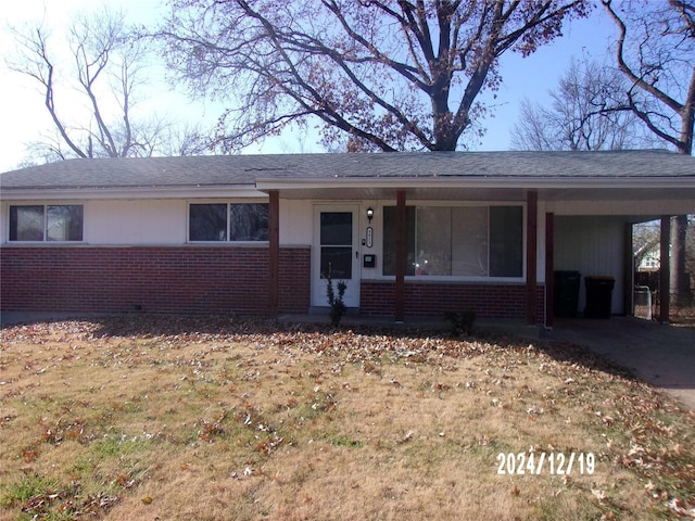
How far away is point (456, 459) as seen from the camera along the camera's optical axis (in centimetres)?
386

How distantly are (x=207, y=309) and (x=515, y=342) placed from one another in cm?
622

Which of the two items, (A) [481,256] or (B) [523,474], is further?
(A) [481,256]

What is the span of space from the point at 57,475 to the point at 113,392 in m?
1.79

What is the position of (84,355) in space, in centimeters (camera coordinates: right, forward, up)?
(-369, 711, -133)

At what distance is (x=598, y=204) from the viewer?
400 inches

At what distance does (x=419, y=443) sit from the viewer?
4121mm

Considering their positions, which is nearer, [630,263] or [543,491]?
[543,491]

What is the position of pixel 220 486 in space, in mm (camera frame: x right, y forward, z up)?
(-862, 3459, -1542)

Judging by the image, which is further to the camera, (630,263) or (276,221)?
(630,263)

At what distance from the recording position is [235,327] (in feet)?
29.8

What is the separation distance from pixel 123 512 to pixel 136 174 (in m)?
9.92

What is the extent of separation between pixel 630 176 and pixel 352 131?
47.4 ft

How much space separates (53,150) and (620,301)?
113ft

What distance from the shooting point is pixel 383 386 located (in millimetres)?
5520

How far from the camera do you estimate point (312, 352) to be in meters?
7.12

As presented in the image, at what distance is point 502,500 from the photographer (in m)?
3.30

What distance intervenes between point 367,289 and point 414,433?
605 cm

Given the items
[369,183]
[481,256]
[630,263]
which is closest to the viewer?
[369,183]

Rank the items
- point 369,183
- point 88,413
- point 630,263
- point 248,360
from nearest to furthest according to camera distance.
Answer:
point 88,413
point 248,360
point 369,183
point 630,263

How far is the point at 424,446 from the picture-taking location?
407 centimetres

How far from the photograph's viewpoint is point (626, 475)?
143 inches

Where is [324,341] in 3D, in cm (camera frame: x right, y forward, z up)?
(-36, 779, -124)
